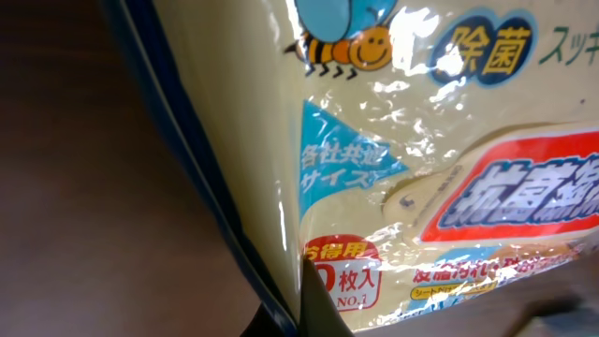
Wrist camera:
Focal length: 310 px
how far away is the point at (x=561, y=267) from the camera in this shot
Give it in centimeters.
21.1 cm

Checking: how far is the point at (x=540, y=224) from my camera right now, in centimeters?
14.1 cm

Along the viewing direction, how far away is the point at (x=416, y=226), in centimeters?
12.3 cm

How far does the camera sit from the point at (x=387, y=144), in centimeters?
10.0 cm

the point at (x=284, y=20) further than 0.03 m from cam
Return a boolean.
True

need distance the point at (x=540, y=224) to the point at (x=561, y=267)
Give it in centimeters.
10.9 cm

